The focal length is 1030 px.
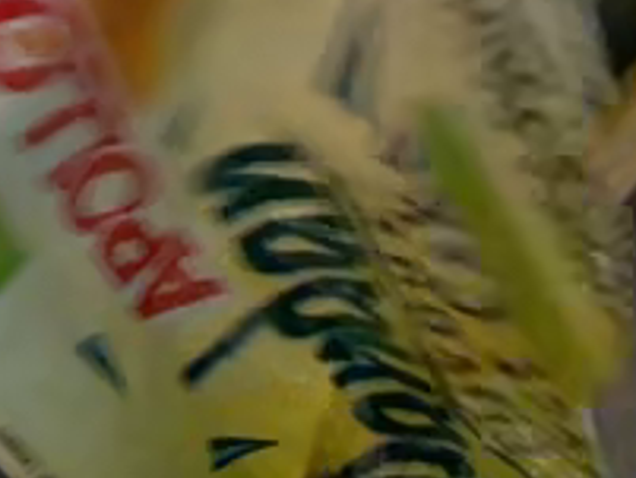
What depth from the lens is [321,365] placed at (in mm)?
84

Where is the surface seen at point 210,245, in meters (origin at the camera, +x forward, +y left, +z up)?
(0.075, 0.008, 0.000)

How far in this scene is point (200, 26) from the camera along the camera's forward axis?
0.070 m

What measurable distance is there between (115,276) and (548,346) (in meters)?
0.041

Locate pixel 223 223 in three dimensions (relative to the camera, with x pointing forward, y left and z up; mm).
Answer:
(75, 7, 1)

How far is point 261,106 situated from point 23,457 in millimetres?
31

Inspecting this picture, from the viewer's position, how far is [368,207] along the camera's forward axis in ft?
0.265

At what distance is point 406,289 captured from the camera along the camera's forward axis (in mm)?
85

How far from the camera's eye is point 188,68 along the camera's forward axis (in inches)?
2.77

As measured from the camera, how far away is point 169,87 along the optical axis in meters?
0.070

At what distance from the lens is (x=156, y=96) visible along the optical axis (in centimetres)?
7.0

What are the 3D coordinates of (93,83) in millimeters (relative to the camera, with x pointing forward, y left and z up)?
(67, 15, 10)

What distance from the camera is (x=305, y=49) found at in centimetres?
7.4

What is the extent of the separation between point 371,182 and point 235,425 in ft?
0.072

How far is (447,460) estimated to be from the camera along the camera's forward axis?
0.303ft
